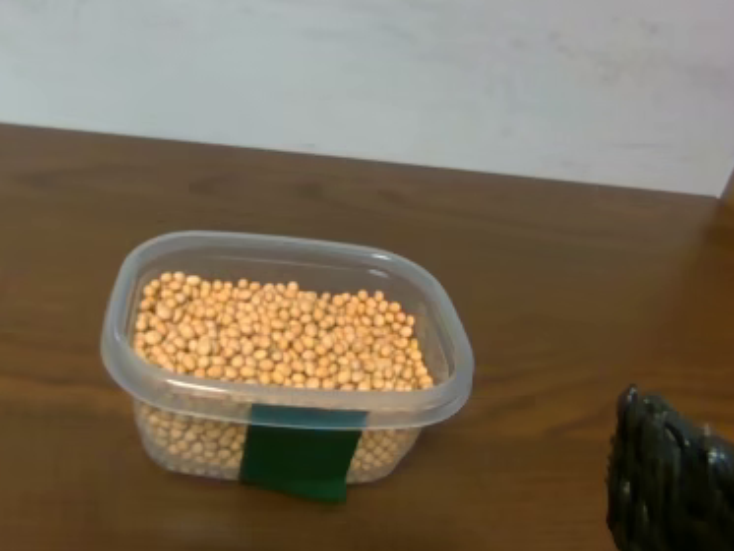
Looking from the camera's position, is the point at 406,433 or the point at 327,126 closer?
the point at 406,433

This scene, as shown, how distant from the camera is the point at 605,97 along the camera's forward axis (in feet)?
2.138

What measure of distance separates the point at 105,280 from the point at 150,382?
17.9 cm

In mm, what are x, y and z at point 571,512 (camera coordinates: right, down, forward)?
(96, 112, 325)

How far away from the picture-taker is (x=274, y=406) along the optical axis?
245mm

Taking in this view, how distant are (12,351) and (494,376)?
0.910 ft

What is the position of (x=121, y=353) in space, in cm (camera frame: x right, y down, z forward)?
(-9.7, 3.1, 24.4)

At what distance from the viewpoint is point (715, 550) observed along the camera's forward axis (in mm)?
86

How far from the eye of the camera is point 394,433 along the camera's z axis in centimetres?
27.5

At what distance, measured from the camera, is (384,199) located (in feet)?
1.868

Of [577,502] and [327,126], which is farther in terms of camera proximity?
[327,126]

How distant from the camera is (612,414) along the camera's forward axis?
1.296 feet

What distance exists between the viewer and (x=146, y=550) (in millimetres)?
255

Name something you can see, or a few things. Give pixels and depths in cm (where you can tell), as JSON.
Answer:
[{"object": "beans", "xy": [282, 335], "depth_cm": 30.2}, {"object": "clear tub", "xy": [122, 374]}]

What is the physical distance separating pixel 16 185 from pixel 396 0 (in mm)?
357

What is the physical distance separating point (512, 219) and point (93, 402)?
402 millimetres

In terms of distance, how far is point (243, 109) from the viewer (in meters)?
0.582

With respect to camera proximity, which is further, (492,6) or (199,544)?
(492,6)
